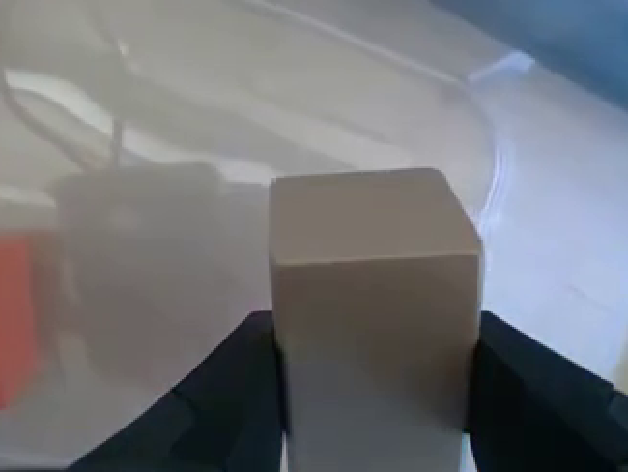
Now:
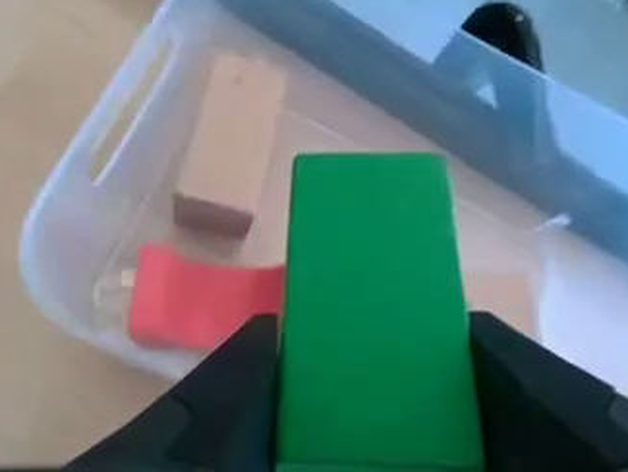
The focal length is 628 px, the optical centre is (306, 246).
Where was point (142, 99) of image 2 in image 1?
out of view
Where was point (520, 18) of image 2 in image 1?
out of view
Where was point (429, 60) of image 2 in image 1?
out of view
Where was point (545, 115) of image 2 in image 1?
out of view
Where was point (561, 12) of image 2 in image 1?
out of view
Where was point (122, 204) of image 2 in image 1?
out of view
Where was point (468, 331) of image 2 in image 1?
on the gripper
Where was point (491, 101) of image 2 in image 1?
out of view
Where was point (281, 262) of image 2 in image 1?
out of view
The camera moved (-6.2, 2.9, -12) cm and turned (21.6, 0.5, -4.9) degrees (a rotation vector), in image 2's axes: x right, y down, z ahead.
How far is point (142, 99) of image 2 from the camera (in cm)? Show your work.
Same point in image 1: out of view, so can't triangulate
Depth by eye ≈ 25.8 cm
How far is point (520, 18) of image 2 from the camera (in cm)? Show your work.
Same point in image 1: out of view, so can't triangulate
Depth by eye ≈ 27.1 cm
